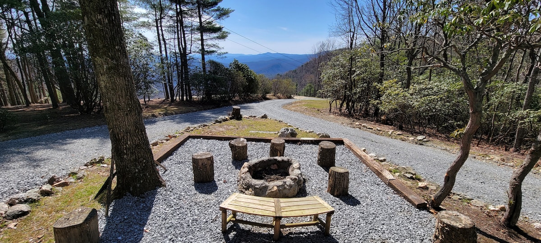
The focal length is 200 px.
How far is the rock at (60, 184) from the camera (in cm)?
340.0
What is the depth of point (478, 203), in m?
3.321
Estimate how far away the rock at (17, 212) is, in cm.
260.7
